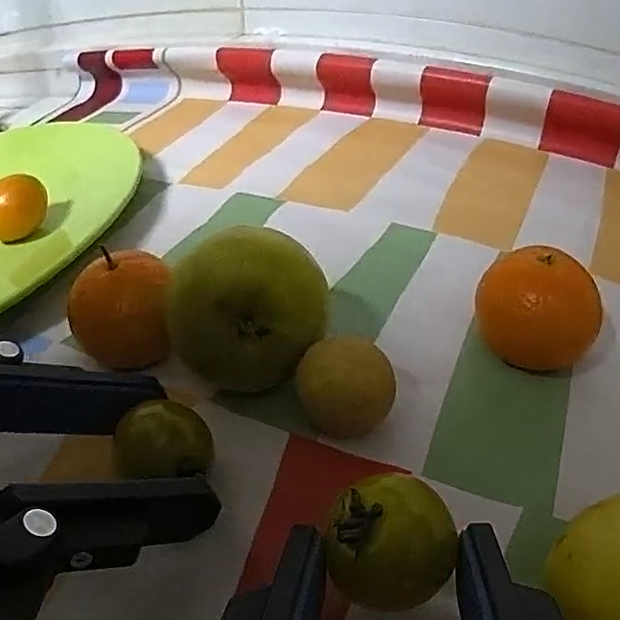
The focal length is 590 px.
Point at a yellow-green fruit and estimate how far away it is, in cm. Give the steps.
Position in the image: (394, 540)
Endpoints: (389, 473), (389, 611)
Size in the image = 611 - 473 = 138 px
Real size ≈ 2.8 cm
Distance from the camera = focal length * real size / size in the image = 590 * 2.8 / 138 = 12.0 cm
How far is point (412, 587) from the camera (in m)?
0.111
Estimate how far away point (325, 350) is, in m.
0.158
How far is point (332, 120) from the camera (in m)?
0.324
